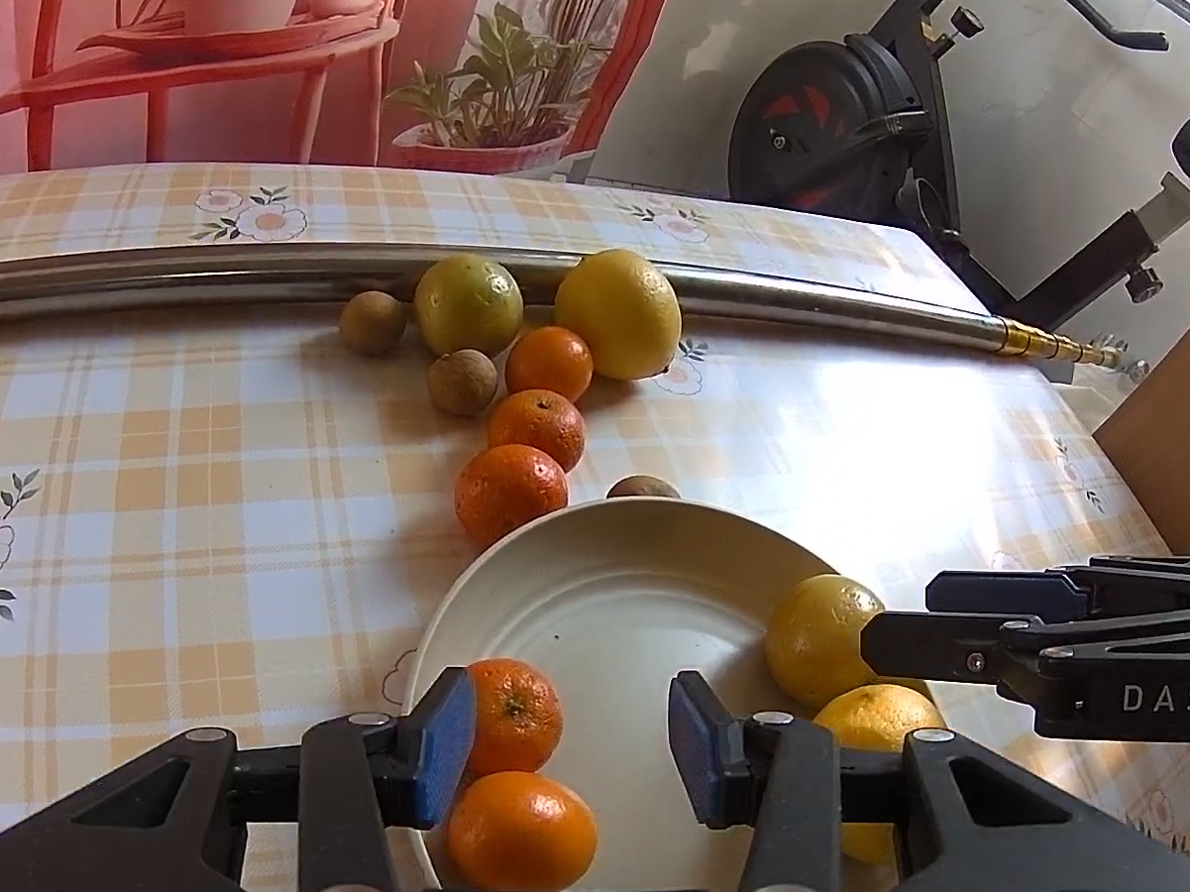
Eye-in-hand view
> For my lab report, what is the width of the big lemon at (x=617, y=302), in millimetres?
Approx. 62 millimeters
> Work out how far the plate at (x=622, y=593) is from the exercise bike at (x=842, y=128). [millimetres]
Approx. 1195 millimeters
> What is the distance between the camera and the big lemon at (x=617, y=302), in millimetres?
Approx. 312 millimeters
